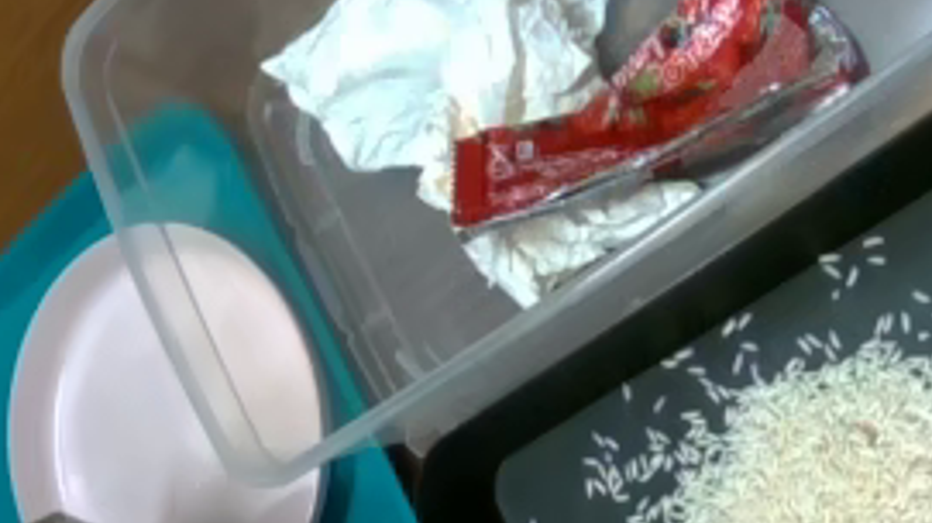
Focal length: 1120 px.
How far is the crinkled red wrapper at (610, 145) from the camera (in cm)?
34.3
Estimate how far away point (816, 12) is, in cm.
34.3
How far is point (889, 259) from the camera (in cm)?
34.6
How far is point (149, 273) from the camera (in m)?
0.373
